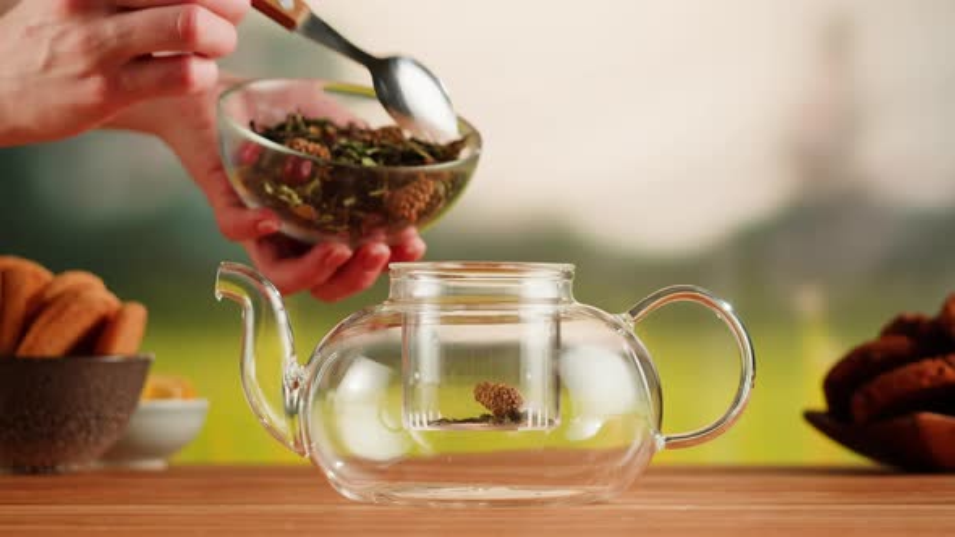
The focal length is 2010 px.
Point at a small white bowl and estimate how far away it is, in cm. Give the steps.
Location: (157, 434)
Edges: (102, 465), (207, 401)
Span in the image = sqrt((207 - 102)^2 + (465 - 401)^2) = 123 px
Physical span ≈ 6.6 cm
Distance from the camera = focal length * physical span / span in the image = 2010 * 6.6 / 123 = 107.9 cm
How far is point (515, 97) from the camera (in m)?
1.418
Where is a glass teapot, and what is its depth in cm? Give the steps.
Location: (473, 384)
Edges: (245, 374), (745, 398)
Span in the image = sqrt((745 - 245)^2 + (398 - 374)^2) = 501 px
Physical span ≈ 19.6 cm
Distance from the camera = focal length * physical span / span in the image = 2010 * 19.6 / 501 = 78.6 cm
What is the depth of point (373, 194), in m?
0.954
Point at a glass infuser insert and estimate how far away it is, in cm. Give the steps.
Location: (481, 369)
Edges: (403, 372), (556, 366)
Span in the image = sqrt((556 - 403)^2 + (372 - 366)^2) = 153 px
Physical span ≈ 5.9 cm
Distance from the camera = focal length * physical span / span in the image = 2010 * 5.9 / 153 = 77.5 cm
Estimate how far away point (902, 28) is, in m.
1.429
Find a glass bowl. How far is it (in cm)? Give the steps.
Location: (322, 180)
Edges: (219, 125), (449, 206)
Span in the image = sqrt((449 - 219)^2 + (206 - 125)^2) = 244 px
Physical span ≈ 11.8 cm
Distance from the camera = focal length * physical span / span in the image = 2010 * 11.8 / 244 = 97.2 cm
